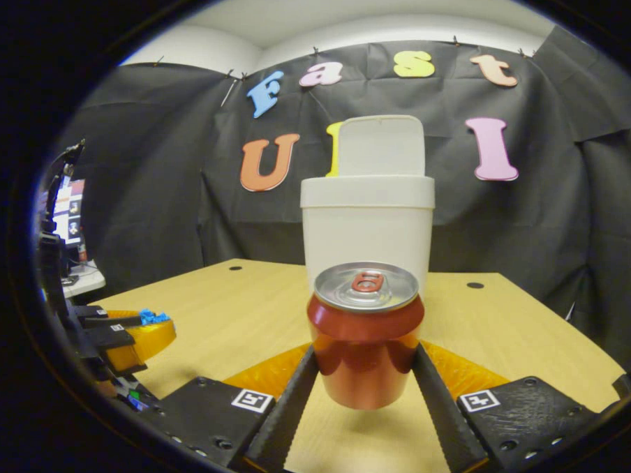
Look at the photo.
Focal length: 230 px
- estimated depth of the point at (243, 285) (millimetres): 674
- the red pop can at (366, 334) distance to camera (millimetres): 88
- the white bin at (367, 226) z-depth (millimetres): 291
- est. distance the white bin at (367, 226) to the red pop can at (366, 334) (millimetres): 218
